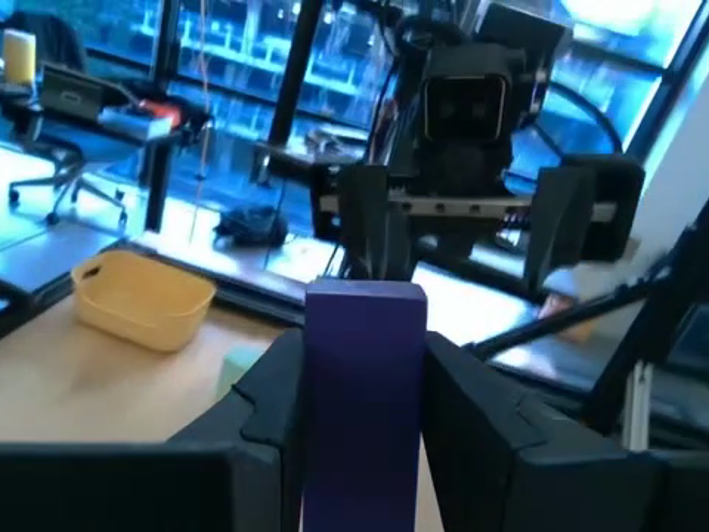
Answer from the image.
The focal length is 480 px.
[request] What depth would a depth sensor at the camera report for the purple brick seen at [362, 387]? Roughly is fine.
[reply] Close to 4 inches.
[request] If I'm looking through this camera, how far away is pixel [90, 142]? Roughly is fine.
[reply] The depth is 102 inches.
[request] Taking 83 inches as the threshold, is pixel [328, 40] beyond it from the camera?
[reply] yep
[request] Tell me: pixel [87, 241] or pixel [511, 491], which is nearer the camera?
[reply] The nearer one is pixel [511, 491].
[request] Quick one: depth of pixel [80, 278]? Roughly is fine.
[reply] Estimated at 21 inches.
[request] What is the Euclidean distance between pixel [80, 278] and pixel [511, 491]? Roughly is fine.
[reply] I get 23 inches.
